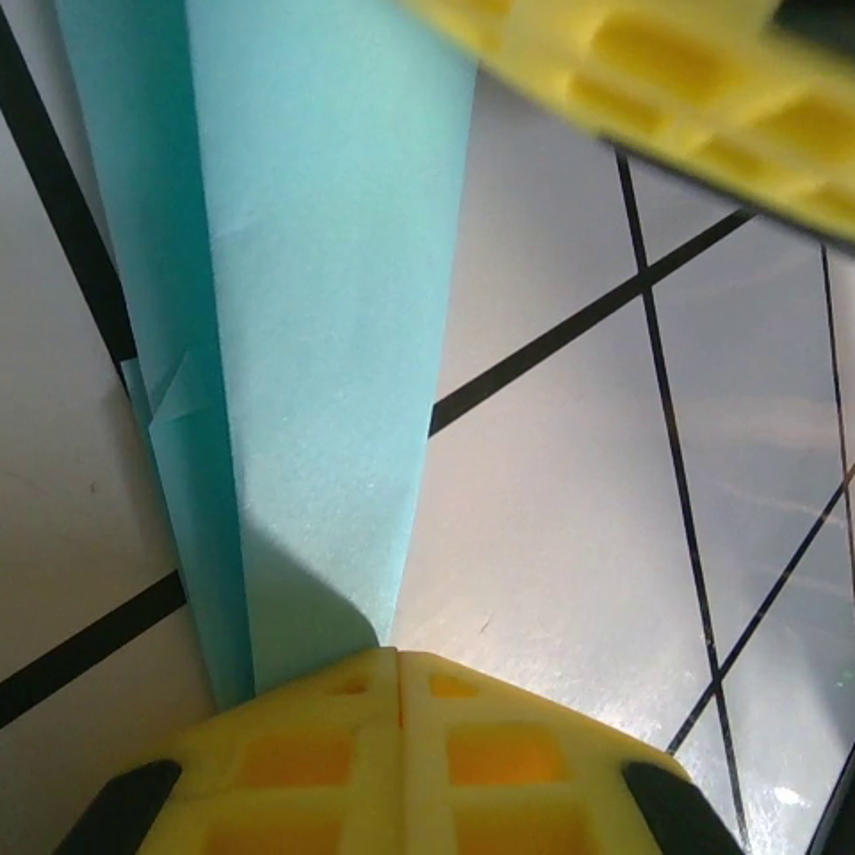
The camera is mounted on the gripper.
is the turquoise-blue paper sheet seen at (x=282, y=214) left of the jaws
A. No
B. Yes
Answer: B. Yes
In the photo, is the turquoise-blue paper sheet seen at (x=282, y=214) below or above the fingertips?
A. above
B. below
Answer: A. above
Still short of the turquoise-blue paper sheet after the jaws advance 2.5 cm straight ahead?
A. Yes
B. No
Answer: B. No
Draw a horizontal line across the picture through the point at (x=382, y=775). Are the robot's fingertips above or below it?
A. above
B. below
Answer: A. above
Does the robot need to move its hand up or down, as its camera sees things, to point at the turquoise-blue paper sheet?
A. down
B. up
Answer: B. up
